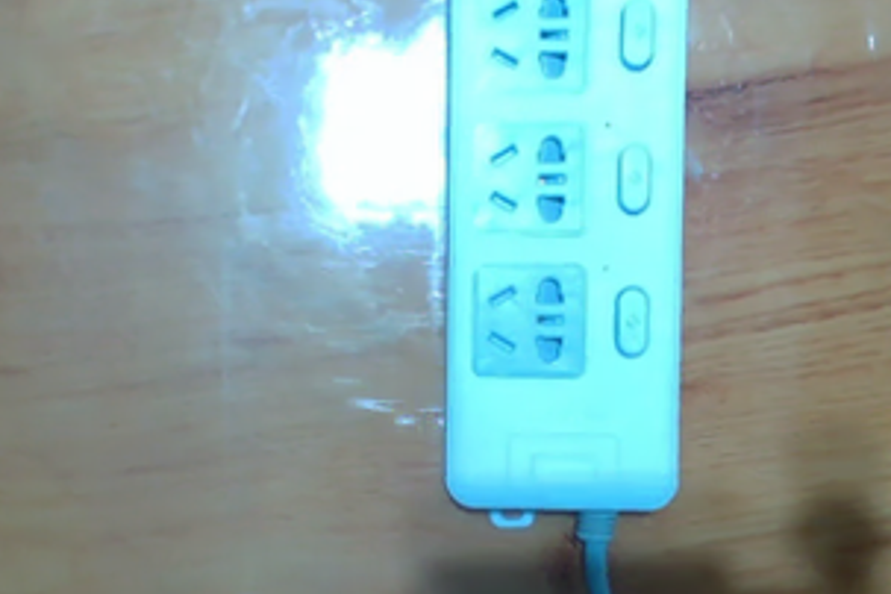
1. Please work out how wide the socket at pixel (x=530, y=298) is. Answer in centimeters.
3.2 centimeters
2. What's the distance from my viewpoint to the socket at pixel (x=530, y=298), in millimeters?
395 millimeters
